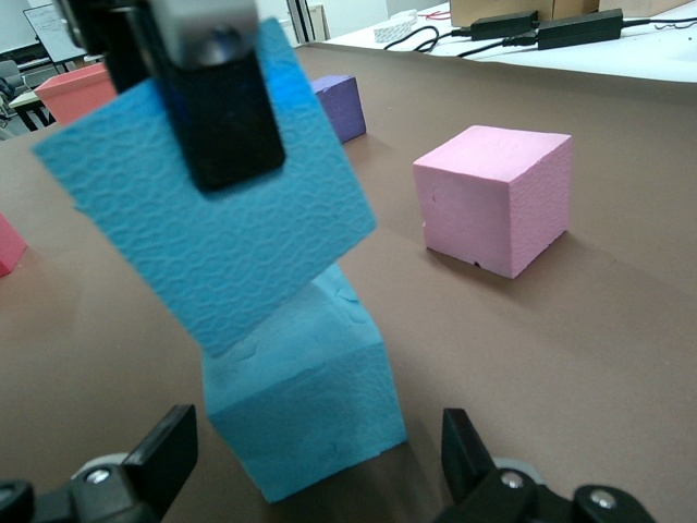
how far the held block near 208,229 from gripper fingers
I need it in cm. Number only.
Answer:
9.1
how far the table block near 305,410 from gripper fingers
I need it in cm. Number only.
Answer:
2.0
